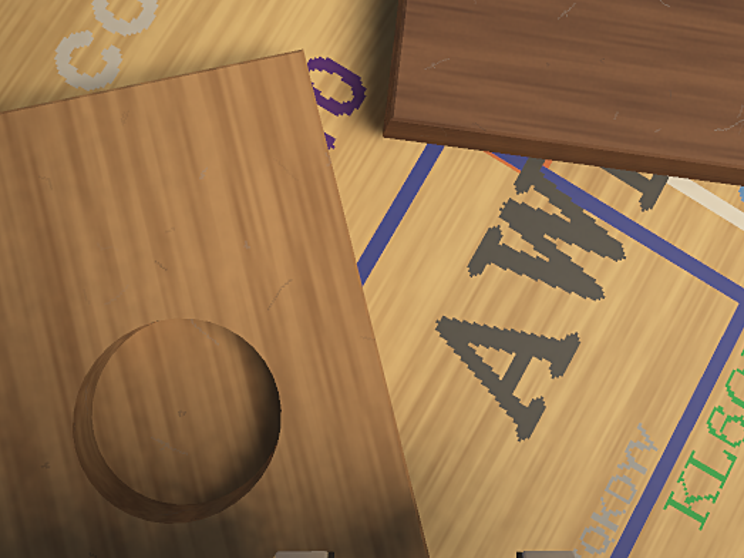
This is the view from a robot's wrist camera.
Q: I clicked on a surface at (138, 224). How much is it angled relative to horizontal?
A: 0 deg
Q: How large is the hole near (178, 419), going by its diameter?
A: 3.1 centimetres
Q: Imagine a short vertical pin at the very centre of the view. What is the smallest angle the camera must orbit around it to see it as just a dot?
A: 4 deg
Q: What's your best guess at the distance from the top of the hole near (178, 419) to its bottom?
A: 1.0 centimetres
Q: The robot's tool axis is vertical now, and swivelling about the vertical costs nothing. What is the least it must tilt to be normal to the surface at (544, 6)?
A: 0 deg
